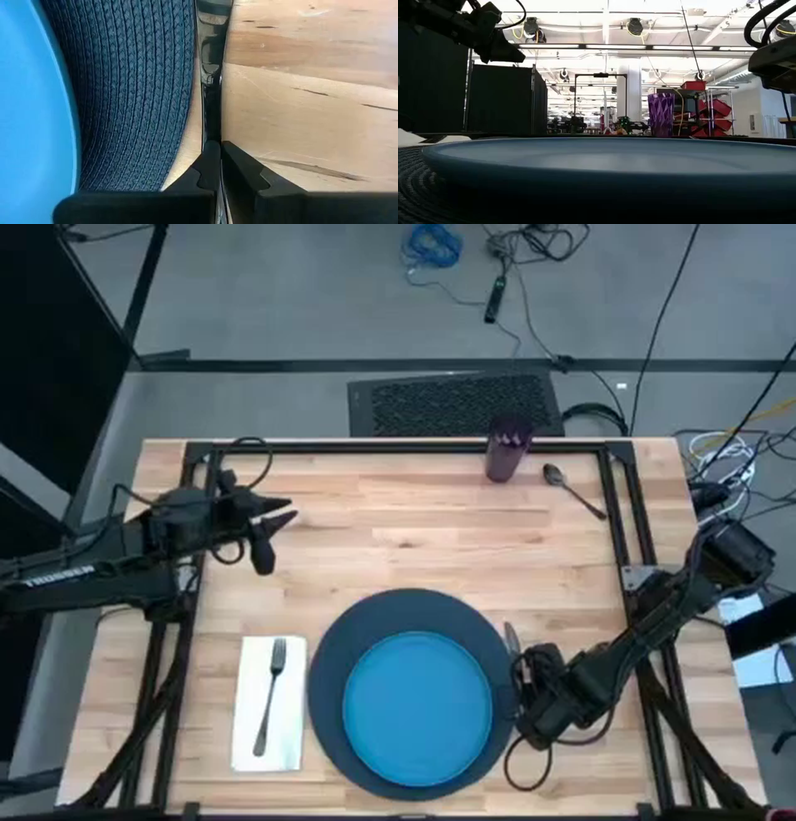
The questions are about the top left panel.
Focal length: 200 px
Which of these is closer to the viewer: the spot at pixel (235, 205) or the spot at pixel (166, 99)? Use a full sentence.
In the depth comparison of the spot at pixel (235, 205) and the spot at pixel (166, 99), the closer one is the spot at pixel (235, 205).
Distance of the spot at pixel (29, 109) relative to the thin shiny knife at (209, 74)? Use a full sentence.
The distance separating the thin shiny knife at (209, 74) and the spot at pixel (29, 109) is roughly 4.2 inches.
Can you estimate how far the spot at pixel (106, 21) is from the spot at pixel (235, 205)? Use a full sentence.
The estimated distance from the spot at pixel (106, 21) to the spot at pixel (235, 205) is 4.0 inches.
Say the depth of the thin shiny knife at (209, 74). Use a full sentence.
The scene depth at the thin shiny knife at (209, 74) is 3.8 inches.
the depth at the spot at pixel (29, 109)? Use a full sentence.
The estimated depth of the spot at pixel (29, 109) from the camera is 4.5 inches.
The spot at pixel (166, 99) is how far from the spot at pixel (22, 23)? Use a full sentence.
The distance from the spot at pixel (22, 23) to the spot at pixel (166, 99) is 3.2 inches.
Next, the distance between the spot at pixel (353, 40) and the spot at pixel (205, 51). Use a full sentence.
The estimated distance from the spot at pixel (205, 51) to the spot at pixel (353, 40) is 2.5 inches.
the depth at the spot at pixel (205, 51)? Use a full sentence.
The depth of the spot at pixel (205, 51) is 3.7 inches.
